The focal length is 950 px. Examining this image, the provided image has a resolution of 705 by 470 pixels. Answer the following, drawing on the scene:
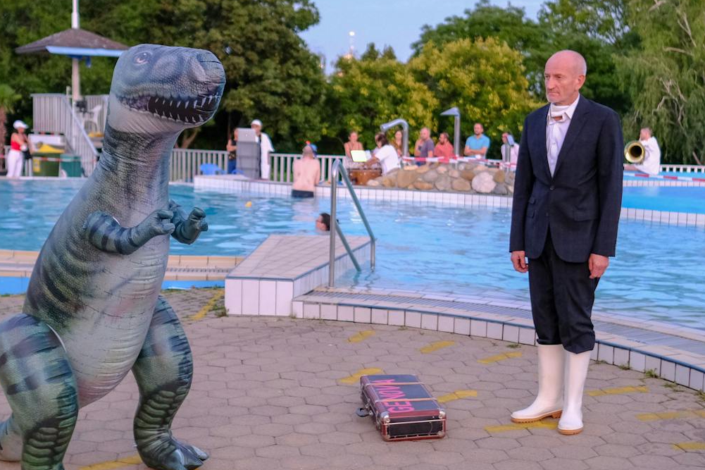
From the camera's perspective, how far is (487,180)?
65.0 feet

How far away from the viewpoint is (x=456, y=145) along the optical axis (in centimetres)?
2595

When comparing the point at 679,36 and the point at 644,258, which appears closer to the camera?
the point at 644,258

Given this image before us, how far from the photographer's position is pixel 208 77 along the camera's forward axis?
3449mm

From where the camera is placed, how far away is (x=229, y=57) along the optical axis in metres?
34.0

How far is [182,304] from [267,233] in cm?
704

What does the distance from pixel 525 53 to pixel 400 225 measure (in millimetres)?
32542

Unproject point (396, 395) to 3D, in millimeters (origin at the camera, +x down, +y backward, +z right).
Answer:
(822, -4811, 223)

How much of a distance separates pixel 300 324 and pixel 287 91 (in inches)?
1125

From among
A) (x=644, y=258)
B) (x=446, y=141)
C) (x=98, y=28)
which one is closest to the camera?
(x=644, y=258)

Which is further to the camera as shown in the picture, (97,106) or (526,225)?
(97,106)

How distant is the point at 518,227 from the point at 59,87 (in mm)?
30137

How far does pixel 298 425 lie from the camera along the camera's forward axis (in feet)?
16.0

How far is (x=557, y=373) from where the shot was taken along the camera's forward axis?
495 centimetres

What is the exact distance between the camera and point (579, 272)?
185 inches

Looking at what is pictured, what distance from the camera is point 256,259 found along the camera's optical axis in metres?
8.75

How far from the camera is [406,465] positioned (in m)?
4.33

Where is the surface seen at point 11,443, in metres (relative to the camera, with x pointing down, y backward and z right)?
(0.92, -4.13, -1.50)

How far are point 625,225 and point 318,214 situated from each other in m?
5.47

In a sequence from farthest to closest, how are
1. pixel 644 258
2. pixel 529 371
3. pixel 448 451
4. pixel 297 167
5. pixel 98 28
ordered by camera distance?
1. pixel 98 28
2. pixel 297 167
3. pixel 644 258
4. pixel 529 371
5. pixel 448 451

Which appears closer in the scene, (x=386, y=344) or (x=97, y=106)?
(x=386, y=344)

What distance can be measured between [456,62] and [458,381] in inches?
1341

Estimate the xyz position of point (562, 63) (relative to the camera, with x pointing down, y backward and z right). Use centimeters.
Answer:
(-84, -468, 103)
